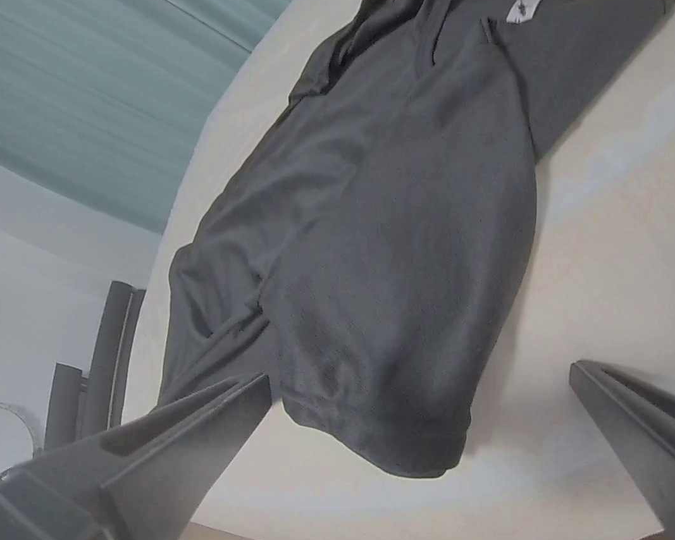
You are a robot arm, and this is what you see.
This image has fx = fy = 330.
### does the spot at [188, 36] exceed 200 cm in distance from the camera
No

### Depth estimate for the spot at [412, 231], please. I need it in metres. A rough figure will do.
I'd say 0.13 m.

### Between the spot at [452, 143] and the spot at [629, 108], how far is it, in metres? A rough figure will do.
Looks like 0.07 m.

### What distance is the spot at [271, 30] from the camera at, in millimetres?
The spot at [271, 30] sits about 985 mm away.

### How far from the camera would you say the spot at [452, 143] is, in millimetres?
That's 131 mm.

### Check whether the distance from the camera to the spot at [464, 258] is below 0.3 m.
Yes

